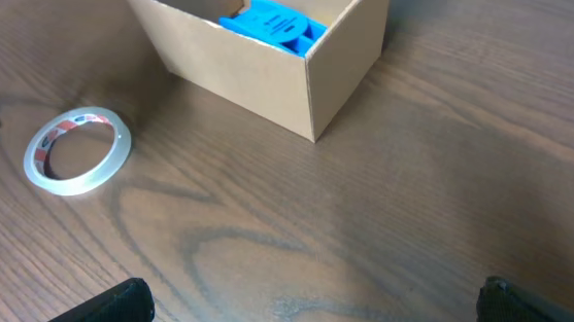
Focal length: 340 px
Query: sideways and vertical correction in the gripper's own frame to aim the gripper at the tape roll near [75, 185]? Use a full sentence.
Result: Aligning the claw with the tape roll near [75, 185] in the gripper frame takes 8.4 inches left and 2.2 inches down.
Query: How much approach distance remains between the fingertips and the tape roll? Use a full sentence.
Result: The tape roll lies ahead of the gripper tips, along the gripper axis, by 7.7 inches.
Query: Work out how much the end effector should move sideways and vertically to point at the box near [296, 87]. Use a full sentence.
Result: You point straight at the box after moving 0.5 inches left and 1.2 inches up.
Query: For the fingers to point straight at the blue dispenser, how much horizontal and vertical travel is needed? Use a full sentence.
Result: To point right at the blue dispenser, I need to shift 1.7 inches left and 3.1 inches up.
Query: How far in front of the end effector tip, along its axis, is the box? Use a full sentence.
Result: Depth-wise, along the approach, the box lies in front of the fingers by 7.6 inches.
